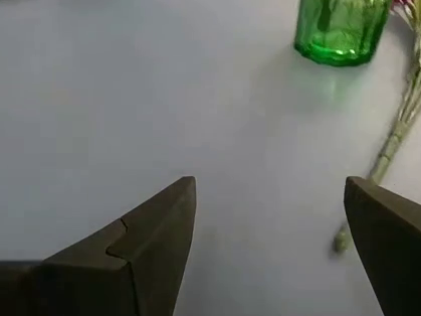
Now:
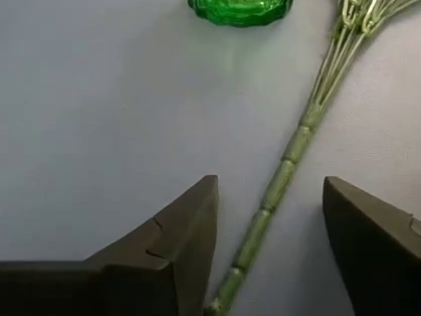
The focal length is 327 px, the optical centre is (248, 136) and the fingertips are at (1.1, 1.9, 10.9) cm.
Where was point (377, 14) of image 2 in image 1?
out of view
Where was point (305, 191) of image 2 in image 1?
[395, 182]
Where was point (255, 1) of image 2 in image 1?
[349, 48]
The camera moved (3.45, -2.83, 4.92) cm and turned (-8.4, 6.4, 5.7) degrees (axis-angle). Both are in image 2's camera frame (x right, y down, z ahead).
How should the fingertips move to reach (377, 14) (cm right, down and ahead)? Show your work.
Match in image 1: out of view, so can't triangulate
Depth ≈ 18.0 cm
Right of the camera = (x − centre x) × depth ÷ focal length = (377 − 248) × 18.0 ÷ 327 = 7.1 cm
Down from the camera = (y − centre y) × depth ÷ focal length = (14 − 136) × 18.0 ÷ 327 = -6.7 cm
Offset = (right, down, depth) − fingertips = (7.1, -6.7, 18.0) − (1.1, 1.9, 10.9) = (6.0, -8.6, 7.1) cm
Between the fingers? no
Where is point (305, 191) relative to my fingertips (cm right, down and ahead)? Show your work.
Match in image 1: (395, 182)
Lens distortion: small
Corrected for the turn = (395, 182) rotated by (8.4, -6.4, -5.7) degrees = (354, 121)
Disparity in y = 121 − 191 = -70 px
Pixels from centre = 121 − 136 = -15 px
Depth = (focal length × move down − pixels from centre × move ahead) ÷ disparity = (327 × (-2.83) − (-15) × 4.92) ÷ (-70) = (-925.41 − (-73.8)) ÷ (-70) = -851.61 ÷ (-70) = 12.2 cm
Right of the camera = (x − centre x) × depth ÷ focal length = (305 − 248) × 12.2 ÷ 327 = 2.1 cm
Down from the camera = (y − centre y) × depth ÷ focal length = (191 − 136) × 12.2 ÷ 327 = 2.1 cm
Offset = (right, down, depth) − fingertips = (2.1, 2.1, 12.2) − (1.1, 1.9, 10.9) = (1.0, 0.2, 1.3) cm
Between the fingers? maybe
